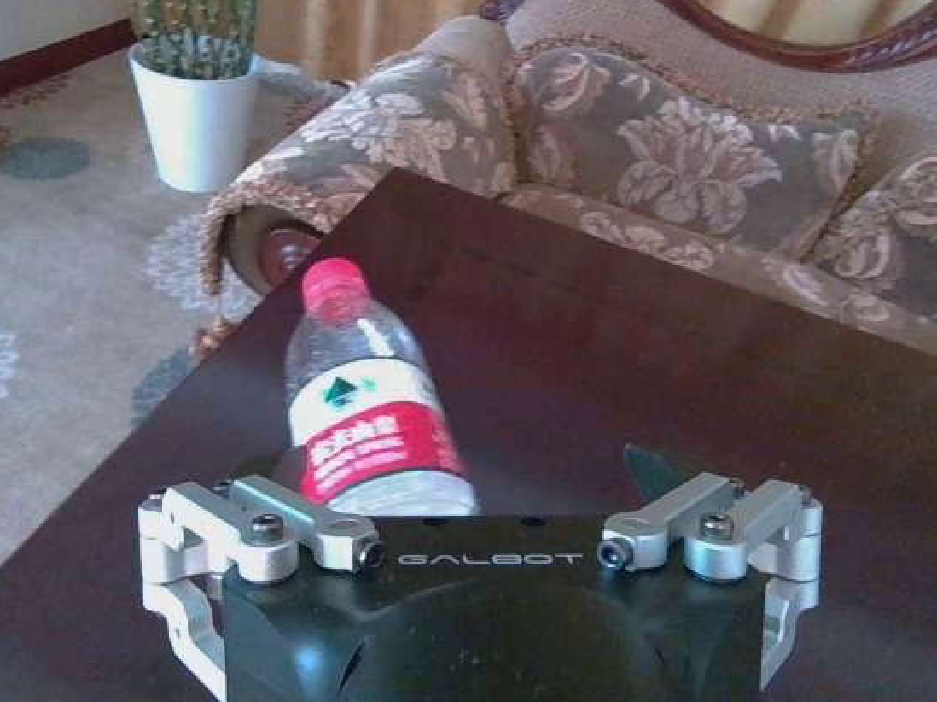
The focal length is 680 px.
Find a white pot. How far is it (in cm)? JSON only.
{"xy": [198, 122], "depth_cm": 175.2}
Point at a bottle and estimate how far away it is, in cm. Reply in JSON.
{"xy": [366, 414], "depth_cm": 25.4}
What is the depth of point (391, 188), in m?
0.511
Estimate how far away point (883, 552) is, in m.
0.327
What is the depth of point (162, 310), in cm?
152.9
